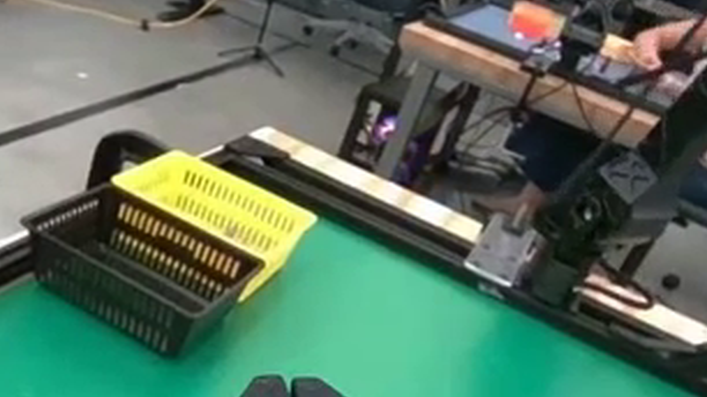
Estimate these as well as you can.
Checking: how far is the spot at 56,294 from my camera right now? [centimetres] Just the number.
51.6
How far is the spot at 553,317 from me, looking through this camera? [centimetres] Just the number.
75.9
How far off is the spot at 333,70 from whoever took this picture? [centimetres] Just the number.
441.3
